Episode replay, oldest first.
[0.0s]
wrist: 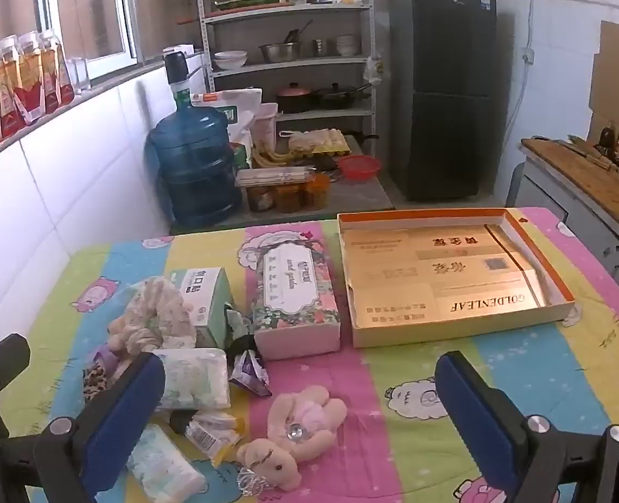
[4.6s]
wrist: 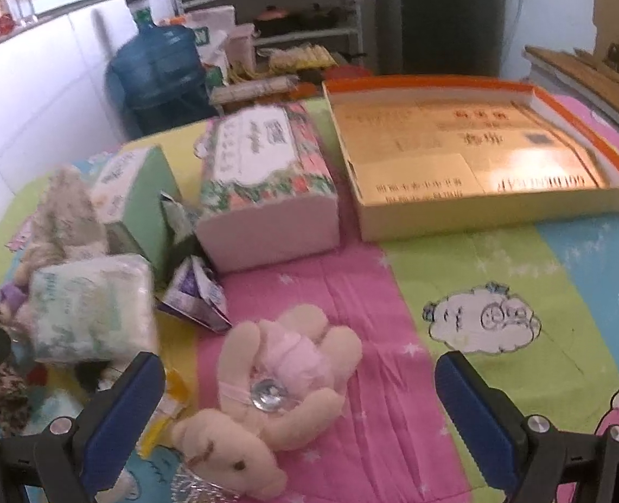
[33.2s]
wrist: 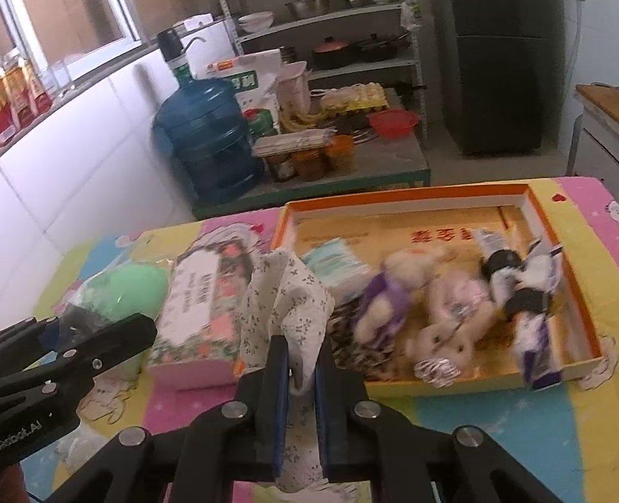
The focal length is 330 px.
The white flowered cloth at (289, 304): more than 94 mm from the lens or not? Yep.
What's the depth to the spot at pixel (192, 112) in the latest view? About 896 mm.
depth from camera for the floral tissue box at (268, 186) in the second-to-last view About 187 mm.
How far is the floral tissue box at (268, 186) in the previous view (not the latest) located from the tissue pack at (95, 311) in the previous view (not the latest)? About 120 mm.
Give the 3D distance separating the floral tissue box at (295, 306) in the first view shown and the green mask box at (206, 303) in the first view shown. About 93 mm.
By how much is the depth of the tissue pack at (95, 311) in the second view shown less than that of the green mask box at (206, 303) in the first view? 182 mm.
